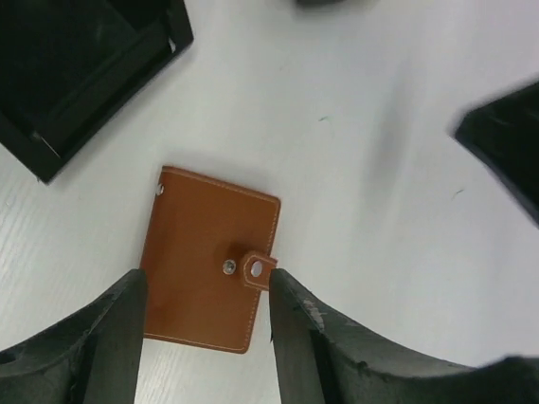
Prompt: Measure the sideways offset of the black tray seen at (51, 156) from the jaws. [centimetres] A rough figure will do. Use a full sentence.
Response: Lining my fingers up with the black tray seen at (51, 156) takes a sideways move of 8 centimetres to the left.

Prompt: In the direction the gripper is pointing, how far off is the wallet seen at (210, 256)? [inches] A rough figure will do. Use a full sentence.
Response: The gripper's remaining advance to be level with the wallet seen at (210, 256) is 3 inches.

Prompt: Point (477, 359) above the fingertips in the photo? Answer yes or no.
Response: No.

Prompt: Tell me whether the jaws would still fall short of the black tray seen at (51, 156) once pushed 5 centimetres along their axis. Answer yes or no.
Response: Yes

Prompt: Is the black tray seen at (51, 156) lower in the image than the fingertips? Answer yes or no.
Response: No.

